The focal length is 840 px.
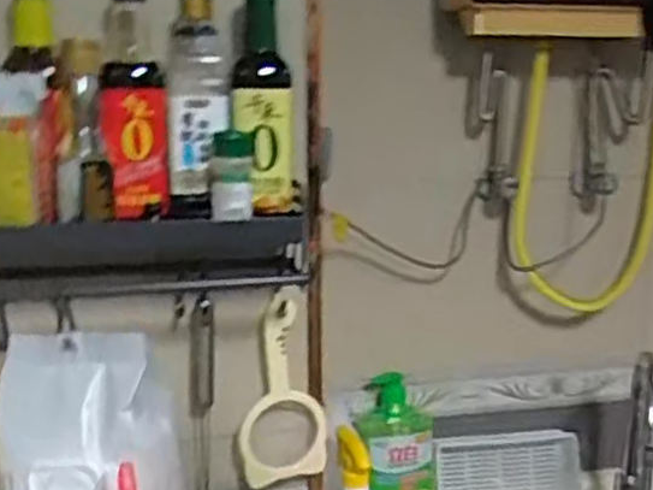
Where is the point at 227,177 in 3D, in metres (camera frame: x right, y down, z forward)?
(-0.088, -0.060, 0.751)

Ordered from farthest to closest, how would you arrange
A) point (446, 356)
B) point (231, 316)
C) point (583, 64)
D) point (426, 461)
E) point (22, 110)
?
point (446, 356) > point (426, 461) > point (583, 64) > point (231, 316) > point (22, 110)

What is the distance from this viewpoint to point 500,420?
1.277 metres

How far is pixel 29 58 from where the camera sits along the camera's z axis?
0.735m

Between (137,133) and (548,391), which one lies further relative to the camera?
(548,391)

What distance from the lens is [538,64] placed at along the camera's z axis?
108.9 centimetres

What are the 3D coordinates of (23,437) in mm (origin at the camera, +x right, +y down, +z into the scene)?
(-268, 170, 748)

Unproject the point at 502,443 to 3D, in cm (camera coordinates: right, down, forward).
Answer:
(26.4, 29.9, 126.1)

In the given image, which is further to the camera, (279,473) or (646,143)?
(646,143)

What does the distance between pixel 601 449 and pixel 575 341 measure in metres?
0.171

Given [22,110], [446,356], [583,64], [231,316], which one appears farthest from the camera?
[446,356]

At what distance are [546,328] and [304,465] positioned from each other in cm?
53.8

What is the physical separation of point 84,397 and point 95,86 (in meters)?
0.267

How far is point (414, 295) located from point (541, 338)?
0.243 meters

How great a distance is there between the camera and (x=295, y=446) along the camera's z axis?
0.914 metres

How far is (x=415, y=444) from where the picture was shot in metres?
1.199

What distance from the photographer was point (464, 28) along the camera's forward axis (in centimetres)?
98.0

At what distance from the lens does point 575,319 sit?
1.265 metres

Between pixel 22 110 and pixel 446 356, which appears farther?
pixel 446 356

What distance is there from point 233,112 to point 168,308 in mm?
213

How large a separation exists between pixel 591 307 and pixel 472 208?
270 millimetres

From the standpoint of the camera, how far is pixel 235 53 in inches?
30.48

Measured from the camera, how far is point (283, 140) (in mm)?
763
